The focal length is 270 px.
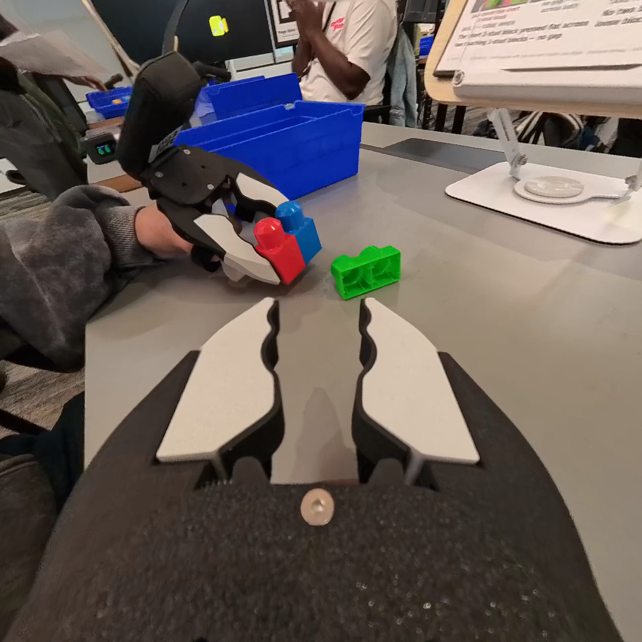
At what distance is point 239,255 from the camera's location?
250 millimetres

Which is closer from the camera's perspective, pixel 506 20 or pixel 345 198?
pixel 506 20

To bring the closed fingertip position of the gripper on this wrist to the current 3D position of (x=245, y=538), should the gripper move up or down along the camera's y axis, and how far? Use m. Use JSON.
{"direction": "down", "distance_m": 0.046}

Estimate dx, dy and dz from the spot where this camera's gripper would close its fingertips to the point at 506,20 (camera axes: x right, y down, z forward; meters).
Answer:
(0.186, -0.291, 0.126)

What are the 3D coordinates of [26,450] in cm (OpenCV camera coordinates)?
(-36.4, 16.0, 33.3)

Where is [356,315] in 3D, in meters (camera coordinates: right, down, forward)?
(0.033, -0.005, 0.251)

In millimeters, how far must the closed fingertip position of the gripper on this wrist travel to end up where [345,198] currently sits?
351

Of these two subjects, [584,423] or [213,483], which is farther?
[584,423]

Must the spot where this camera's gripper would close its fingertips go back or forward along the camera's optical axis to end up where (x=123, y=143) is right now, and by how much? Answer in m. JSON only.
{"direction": "forward", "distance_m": 0.081}

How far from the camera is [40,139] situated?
1.709 meters

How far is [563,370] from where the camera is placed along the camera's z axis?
18.8cm

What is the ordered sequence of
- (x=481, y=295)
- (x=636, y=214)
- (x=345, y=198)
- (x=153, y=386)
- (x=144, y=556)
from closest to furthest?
(x=144, y=556), (x=153, y=386), (x=481, y=295), (x=636, y=214), (x=345, y=198)

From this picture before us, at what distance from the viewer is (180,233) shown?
24.4 cm

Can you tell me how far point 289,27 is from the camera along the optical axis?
1.471 meters

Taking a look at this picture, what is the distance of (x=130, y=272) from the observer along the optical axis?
0.336 metres

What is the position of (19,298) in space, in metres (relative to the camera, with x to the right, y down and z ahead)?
(-0.288, -0.021, 0.258)

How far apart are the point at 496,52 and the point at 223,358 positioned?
40.3 centimetres

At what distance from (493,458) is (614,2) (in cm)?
37.6

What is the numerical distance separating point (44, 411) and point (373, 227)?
4.854ft

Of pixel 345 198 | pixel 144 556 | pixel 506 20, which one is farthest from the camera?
pixel 345 198

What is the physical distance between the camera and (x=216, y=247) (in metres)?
0.243

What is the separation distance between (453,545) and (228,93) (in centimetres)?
100.0

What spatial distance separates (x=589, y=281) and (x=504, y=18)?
276 millimetres

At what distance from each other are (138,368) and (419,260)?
29.7 centimetres

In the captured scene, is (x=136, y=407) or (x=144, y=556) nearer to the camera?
(x=144, y=556)

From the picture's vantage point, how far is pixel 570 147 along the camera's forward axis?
1.581 meters

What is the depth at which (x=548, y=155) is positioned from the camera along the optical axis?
0.456 meters
